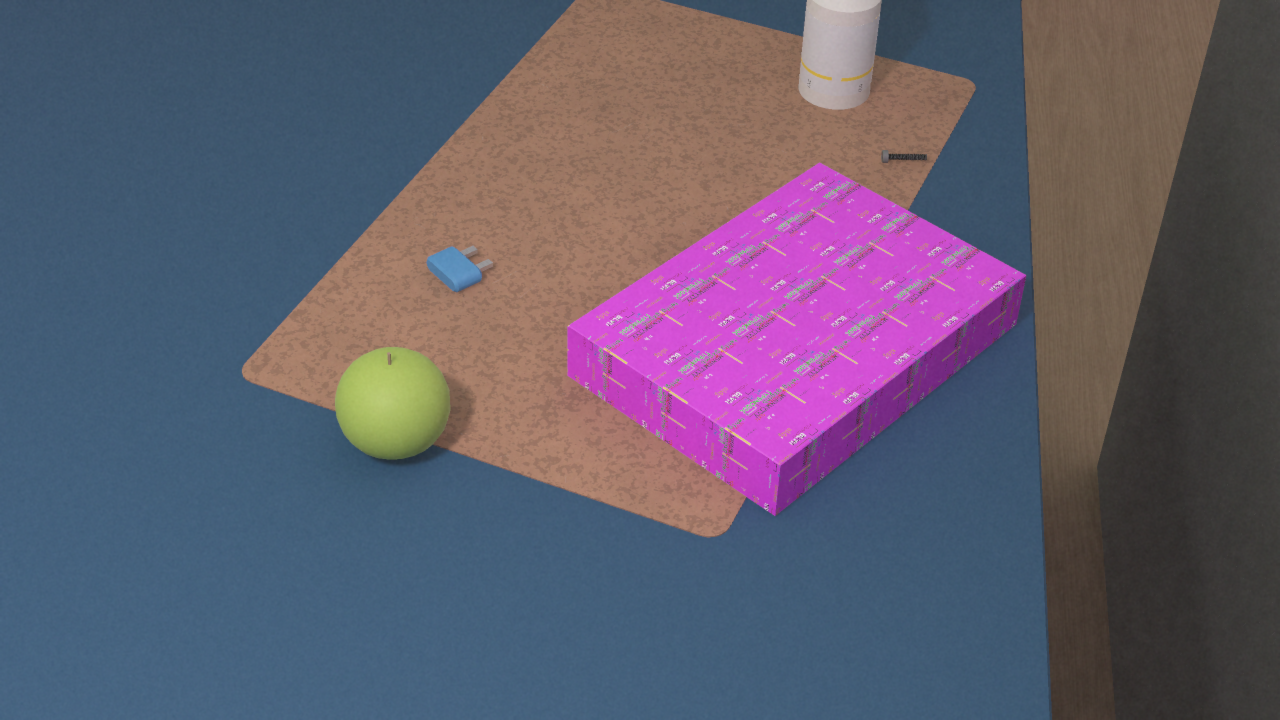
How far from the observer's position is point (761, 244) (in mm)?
1514

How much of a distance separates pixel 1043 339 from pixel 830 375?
1.32 meters

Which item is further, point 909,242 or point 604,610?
point 909,242

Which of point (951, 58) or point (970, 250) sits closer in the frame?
point (970, 250)

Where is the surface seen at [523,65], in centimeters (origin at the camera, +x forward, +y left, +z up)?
(179.4, 11.0, 27.9)

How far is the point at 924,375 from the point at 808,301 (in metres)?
0.11

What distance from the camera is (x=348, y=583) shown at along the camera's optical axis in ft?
4.29

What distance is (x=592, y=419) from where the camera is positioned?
1.44 metres

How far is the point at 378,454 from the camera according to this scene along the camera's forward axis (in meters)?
1.37

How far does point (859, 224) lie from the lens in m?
1.54

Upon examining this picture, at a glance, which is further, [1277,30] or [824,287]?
[1277,30]

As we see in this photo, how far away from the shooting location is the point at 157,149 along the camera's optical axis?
1680 millimetres

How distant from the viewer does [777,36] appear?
1843 mm

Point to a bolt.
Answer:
[901,156]

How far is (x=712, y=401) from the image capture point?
1.38 meters

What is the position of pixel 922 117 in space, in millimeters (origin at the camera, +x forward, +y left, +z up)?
(1747, -260, 224)

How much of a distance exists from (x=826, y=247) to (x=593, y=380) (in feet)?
0.73

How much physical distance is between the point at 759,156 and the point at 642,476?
41.8 cm
